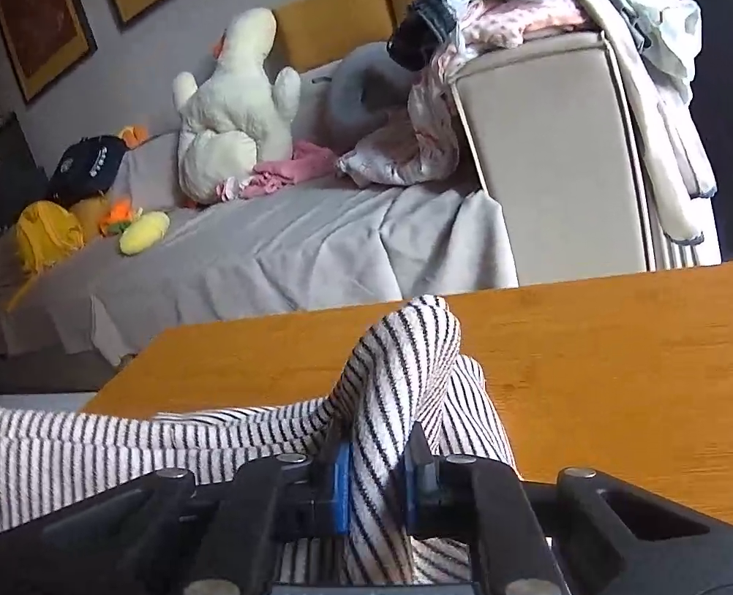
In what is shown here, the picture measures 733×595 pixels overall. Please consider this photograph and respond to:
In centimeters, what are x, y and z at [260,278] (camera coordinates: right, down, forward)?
(-20.7, -3.8, 105.7)

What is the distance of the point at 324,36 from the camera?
1.506 metres

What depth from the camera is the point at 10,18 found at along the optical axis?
208.6 cm

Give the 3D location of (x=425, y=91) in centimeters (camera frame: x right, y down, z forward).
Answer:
(9.6, -33.7, 84.7)

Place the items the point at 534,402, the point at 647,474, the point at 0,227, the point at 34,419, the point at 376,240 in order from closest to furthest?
the point at 34,419 → the point at 647,474 → the point at 534,402 → the point at 376,240 → the point at 0,227

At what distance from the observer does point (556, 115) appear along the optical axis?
0.702 meters

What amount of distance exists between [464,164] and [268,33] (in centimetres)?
97.7

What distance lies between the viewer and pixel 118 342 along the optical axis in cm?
139.0

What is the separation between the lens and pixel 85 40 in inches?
78.22

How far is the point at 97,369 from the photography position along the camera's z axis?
1.487m

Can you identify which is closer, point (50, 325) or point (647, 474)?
point (647, 474)

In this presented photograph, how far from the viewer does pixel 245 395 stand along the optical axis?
36.4cm

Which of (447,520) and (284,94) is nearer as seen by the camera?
(447,520)

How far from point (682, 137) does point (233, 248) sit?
0.926 metres

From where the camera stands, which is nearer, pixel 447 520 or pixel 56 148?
pixel 447 520

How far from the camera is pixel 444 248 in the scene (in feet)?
2.795

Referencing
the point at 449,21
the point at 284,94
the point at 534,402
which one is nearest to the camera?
the point at 534,402

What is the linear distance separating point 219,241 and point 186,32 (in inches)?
44.38

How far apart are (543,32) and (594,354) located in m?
0.651

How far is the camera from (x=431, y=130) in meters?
0.875

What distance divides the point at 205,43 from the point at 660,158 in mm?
1643

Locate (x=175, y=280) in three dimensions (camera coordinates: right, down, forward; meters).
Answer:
(-0.429, -0.039, 1.180)

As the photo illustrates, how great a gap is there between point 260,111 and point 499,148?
2.941 ft
